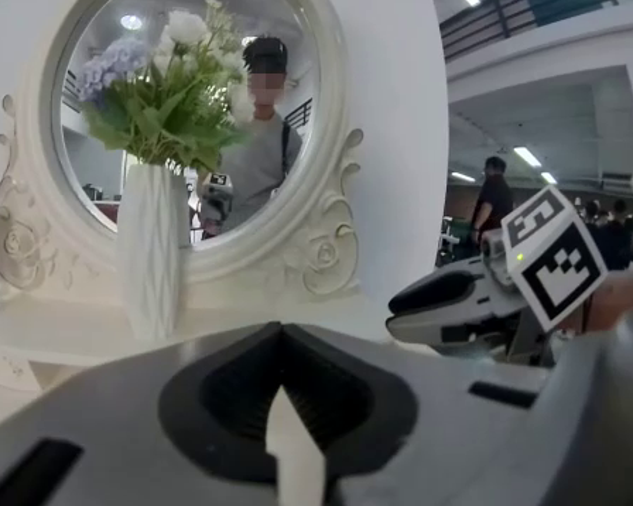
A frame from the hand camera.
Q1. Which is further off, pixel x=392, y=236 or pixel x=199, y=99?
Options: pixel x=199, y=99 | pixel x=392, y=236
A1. pixel x=392, y=236

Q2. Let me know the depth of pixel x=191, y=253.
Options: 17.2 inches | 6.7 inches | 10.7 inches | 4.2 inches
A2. 10.7 inches

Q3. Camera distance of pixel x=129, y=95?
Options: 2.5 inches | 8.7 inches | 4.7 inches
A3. 4.7 inches

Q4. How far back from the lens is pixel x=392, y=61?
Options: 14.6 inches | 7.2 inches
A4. 14.6 inches

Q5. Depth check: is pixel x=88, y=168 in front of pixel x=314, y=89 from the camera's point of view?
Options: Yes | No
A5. Yes

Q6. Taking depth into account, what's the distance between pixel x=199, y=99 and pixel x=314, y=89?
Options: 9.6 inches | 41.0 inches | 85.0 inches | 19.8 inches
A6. 9.6 inches

